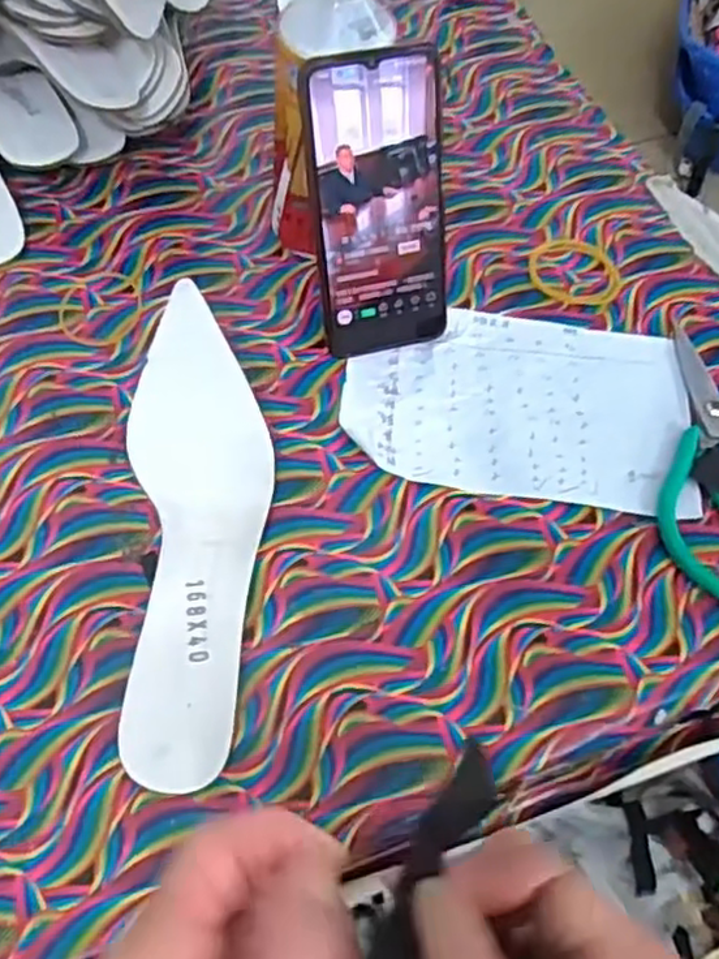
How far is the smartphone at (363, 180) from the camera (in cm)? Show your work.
Edge pixels: (365, 49), (398, 347)
Actual size parallel to the image plane ~ 16.8 cm
Size in pixels = sqrt((398 - 365)**2 + (347 - 49)**2) = 300 px
Focal length ~ 830 px
Distance = focal length * actual size / size in pixels = 830 * 16.8 / 300 = 46.5 cm
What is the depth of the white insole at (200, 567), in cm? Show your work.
Edge pixels: (190, 278), (180, 794)
Actual size parallel to the image plane ~ 25.9 cm
Size in pixels = sqrt((190 - 180)**2 + (794 - 278)**2) = 516 px
Distance = focal length * actual size / size in pixels = 830 * 25.9 / 516 = 41.7 cm
